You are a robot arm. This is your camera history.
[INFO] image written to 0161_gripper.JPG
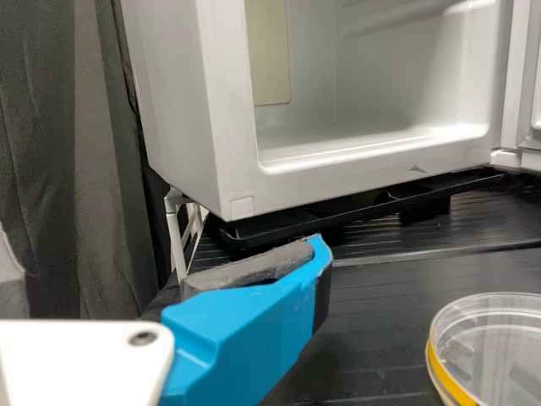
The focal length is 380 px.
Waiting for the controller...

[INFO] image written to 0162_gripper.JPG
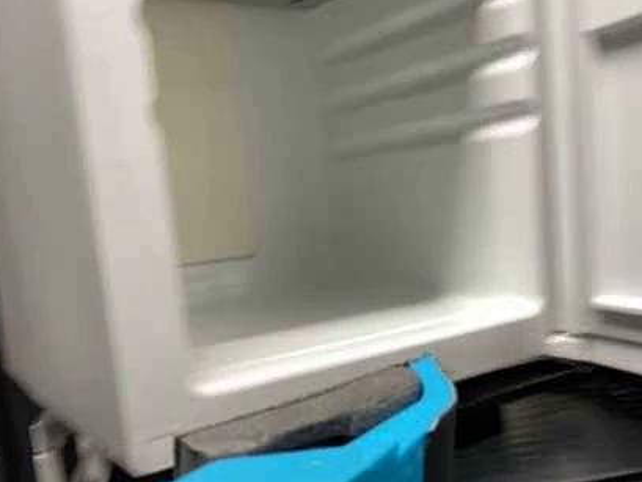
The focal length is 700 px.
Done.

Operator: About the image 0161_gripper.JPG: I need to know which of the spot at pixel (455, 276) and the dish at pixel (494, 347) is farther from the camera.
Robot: The spot at pixel (455, 276).
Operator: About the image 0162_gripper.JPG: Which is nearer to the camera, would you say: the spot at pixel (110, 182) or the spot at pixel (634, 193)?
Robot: The spot at pixel (110, 182).
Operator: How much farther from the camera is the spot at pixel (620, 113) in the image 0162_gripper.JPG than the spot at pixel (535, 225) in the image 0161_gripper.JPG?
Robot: 3.7 inches.
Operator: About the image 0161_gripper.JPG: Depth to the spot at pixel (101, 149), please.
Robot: 27.4 inches.
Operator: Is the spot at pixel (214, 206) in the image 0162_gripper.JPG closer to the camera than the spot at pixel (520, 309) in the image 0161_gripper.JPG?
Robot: No.
